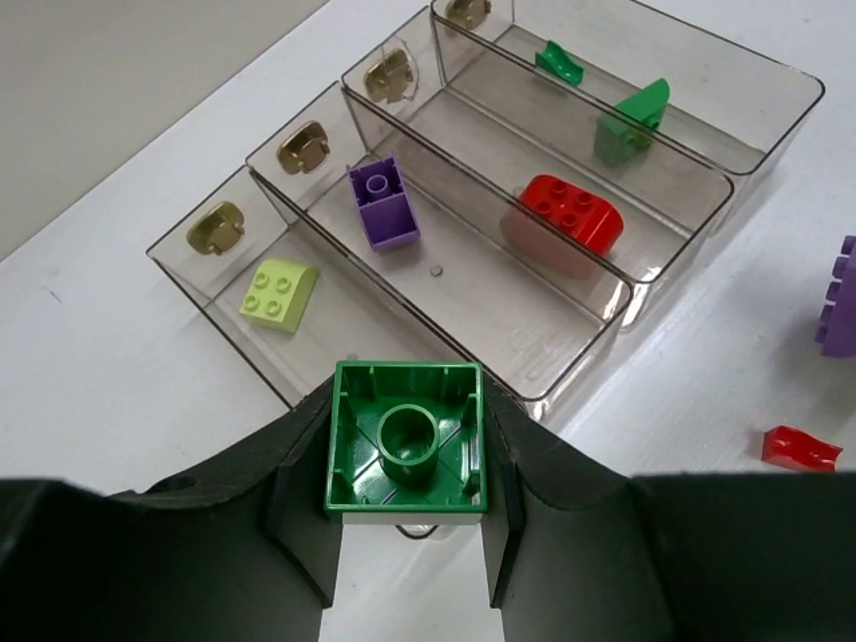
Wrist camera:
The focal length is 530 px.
Q1. If you cut the picture in two and binned the half without the pale yellow-green lego located at (277, 294), which half, left or right, did you bin?
A1. right

Q2. A rope from the camera is just long enough to reach the green lego located at (384, 460). Would it reach the pale yellow-green lego located at (277, 294) too?
A2. no

Q3. Under the rule 'ignore the green lego located at (384, 460) unless it is the nearer of it and the pale yellow-green lego located at (277, 294) to the lens', is the green lego located at (384, 460) ignored?
A3. no

